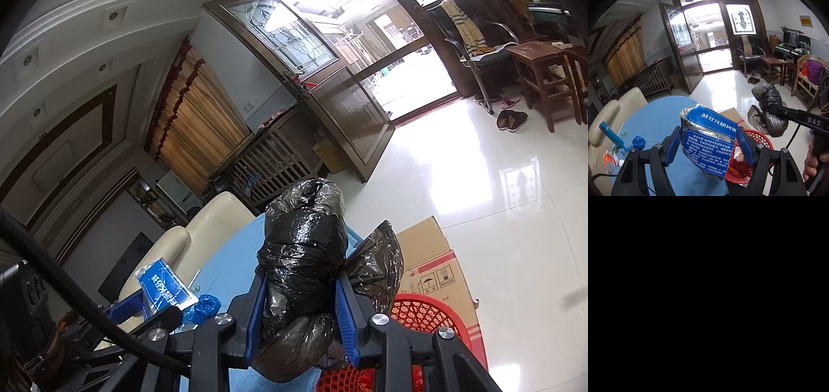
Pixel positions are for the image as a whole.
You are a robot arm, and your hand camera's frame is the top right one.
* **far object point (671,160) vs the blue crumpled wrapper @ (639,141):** The blue crumpled wrapper @ (639,141)
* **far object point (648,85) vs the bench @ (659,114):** Point (648,85)
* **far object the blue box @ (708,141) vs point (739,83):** Point (739,83)
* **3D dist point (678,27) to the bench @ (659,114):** 183.0 cm
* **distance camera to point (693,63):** 203.0 cm
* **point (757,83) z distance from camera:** 166.3 cm
